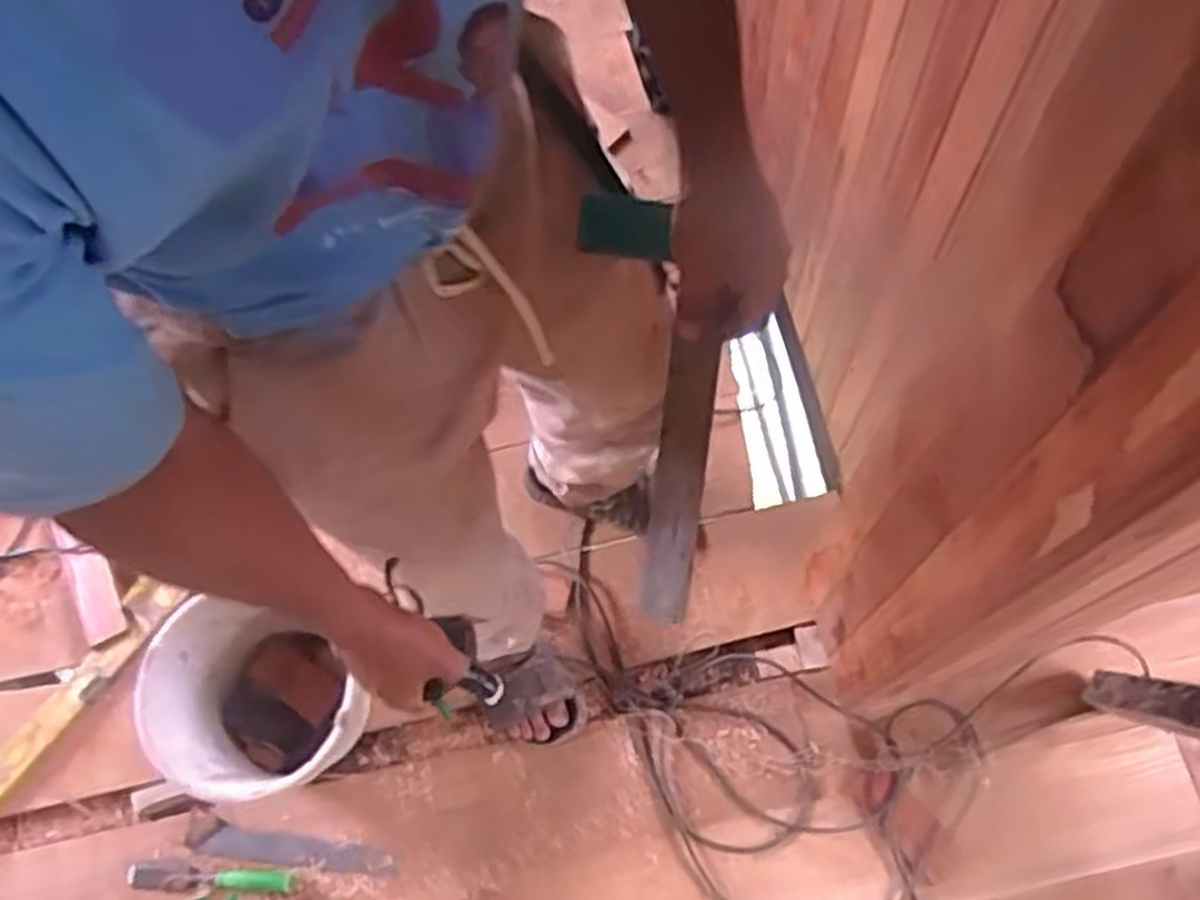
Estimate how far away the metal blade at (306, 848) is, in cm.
125.1
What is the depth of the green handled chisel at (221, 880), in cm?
124.2
